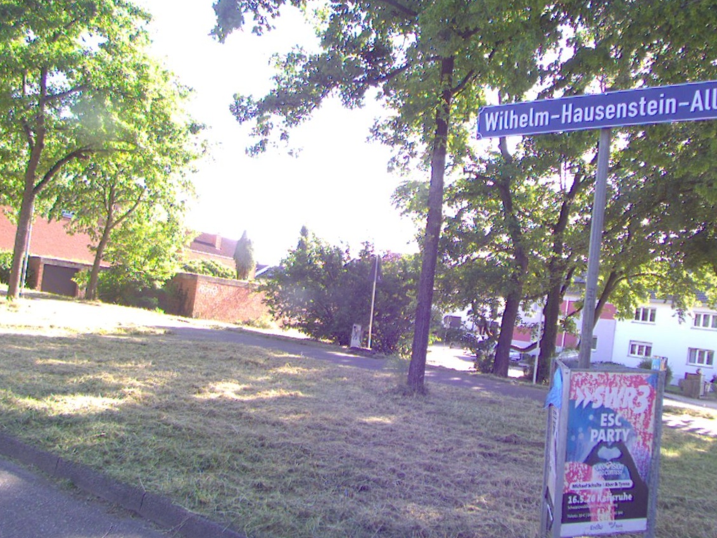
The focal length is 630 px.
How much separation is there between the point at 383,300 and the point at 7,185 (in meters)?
12.9

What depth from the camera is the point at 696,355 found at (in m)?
46.1

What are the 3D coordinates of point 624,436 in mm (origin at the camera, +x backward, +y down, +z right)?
(-3413, 901, 1482)

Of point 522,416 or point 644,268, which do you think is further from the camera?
point 644,268

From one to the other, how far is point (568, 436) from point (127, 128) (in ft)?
48.8

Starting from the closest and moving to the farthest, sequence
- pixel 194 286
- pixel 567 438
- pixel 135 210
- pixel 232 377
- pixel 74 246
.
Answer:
pixel 567 438
pixel 232 377
pixel 135 210
pixel 194 286
pixel 74 246

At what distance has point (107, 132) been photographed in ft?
54.9

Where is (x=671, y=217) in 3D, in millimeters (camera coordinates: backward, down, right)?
(-17950, -1401, 9004)

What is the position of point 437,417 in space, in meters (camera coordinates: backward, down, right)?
(-8.19, 1.91, 1.05)

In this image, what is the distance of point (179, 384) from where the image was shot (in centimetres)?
816

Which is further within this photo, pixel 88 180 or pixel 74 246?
pixel 74 246

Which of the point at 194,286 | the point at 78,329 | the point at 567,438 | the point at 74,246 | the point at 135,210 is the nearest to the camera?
the point at 567,438

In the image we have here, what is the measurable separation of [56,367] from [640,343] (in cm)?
4865

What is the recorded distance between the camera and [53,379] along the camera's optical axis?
7.59m

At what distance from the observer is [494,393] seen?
1238 cm

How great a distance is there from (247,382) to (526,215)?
65.0ft

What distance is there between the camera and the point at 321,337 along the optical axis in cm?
2202

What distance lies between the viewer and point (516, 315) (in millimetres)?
22192

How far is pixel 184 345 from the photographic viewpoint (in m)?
14.5

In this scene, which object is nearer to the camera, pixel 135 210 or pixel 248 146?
pixel 248 146

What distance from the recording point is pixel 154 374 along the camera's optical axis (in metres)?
8.86

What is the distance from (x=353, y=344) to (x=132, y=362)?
1035 cm

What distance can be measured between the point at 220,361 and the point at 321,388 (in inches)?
126
